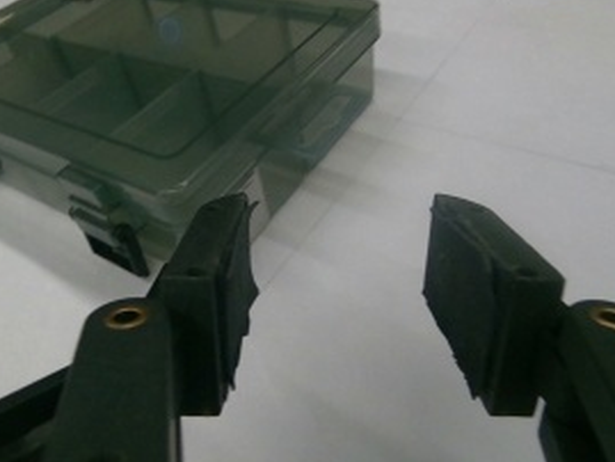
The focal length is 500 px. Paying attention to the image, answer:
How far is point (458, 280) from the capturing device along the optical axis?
3.51 inches

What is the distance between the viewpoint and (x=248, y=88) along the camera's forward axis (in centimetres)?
18.7

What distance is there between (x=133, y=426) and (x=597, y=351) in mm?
56

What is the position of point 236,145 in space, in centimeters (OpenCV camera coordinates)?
(-2.3, -2.7, 15.7)

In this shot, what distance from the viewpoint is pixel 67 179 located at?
0.537 ft

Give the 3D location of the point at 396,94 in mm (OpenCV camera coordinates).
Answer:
(43, -66, 242)

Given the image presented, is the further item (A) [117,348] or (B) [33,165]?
(B) [33,165]

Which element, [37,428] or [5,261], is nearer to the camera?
[37,428]

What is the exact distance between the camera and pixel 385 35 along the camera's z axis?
28.3 cm

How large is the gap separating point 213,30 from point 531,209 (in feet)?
0.52

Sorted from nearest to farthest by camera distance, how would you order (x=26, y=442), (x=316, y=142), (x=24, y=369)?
1. (x=26, y=442)
2. (x=24, y=369)
3. (x=316, y=142)

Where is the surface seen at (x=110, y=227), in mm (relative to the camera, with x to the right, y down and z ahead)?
(-65, -1, 164)

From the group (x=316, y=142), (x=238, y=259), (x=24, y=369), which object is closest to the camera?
(x=238, y=259)

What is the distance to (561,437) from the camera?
67 mm

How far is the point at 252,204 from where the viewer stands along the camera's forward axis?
0.18 metres

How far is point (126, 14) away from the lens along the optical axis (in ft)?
0.83

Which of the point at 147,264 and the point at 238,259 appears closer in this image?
the point at 238,259

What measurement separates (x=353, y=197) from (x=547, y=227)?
0.07 metres

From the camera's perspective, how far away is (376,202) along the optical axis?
195 millimetres

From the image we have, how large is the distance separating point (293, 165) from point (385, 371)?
8.5cm

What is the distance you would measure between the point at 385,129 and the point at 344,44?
4.8cm

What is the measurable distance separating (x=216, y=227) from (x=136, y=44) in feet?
0.56

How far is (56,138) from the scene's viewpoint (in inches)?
6.72
